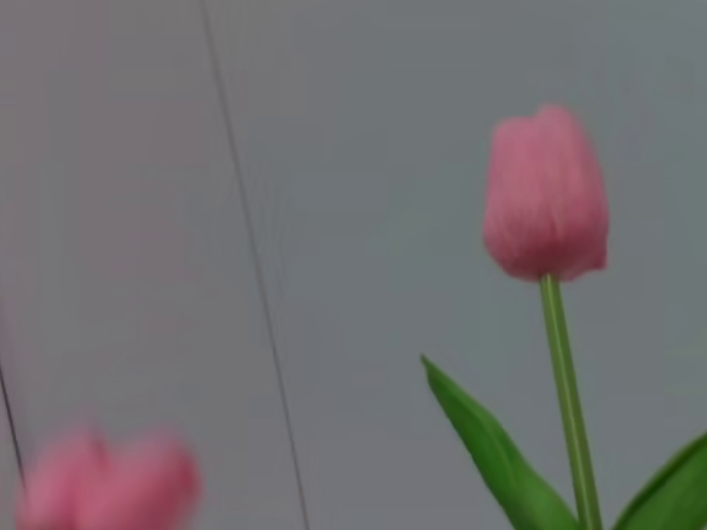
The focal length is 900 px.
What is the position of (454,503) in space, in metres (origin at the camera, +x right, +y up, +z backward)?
(0.071, -0.168, -0.643)

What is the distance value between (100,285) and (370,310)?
25.2 cm

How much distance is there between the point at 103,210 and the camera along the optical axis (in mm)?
738

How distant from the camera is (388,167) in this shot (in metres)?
0.602

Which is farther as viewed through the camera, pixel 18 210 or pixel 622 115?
pixel 18 210

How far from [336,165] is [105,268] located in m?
0.243

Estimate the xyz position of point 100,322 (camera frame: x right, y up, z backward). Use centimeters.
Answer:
(-21.2, -4.8, -76.4)

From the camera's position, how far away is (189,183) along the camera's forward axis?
693 mm

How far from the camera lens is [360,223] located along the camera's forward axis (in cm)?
62.4

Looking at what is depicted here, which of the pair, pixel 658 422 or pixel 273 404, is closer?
pixel 658 422

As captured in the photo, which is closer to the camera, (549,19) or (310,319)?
(549,19)

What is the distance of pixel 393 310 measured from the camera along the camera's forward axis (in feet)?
2.063

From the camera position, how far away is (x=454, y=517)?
64.4 cm

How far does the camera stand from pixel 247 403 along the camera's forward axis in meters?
0.713

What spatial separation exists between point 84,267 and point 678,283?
0.474 metres

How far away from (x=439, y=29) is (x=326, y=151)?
11.8 centimetres

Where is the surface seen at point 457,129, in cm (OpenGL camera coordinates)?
(6.6, 8.7, -57.2)

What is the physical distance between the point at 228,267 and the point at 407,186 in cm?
17.2

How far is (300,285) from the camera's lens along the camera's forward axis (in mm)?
659

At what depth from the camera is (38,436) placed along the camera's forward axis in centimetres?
82.9

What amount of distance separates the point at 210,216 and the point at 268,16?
16.1 centimetres
